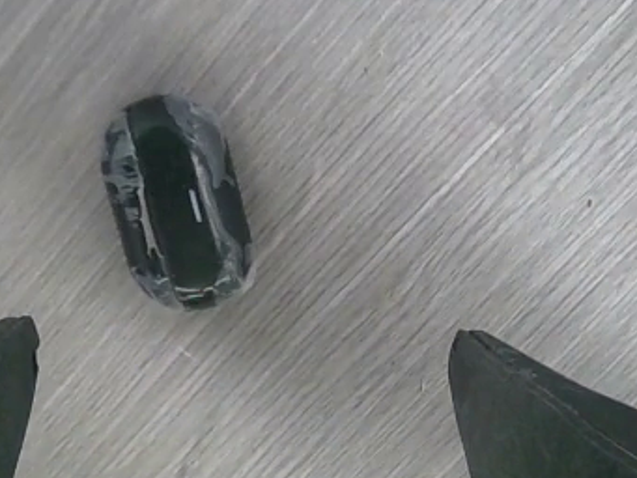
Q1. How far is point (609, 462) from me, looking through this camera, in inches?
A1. 3.4 in

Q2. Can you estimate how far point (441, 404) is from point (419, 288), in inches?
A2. 1.6 in

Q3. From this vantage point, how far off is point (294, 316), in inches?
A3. 9.6 in

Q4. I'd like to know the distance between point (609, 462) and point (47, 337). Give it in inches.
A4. 8.0 in

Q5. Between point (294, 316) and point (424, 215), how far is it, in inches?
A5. 2.1 in

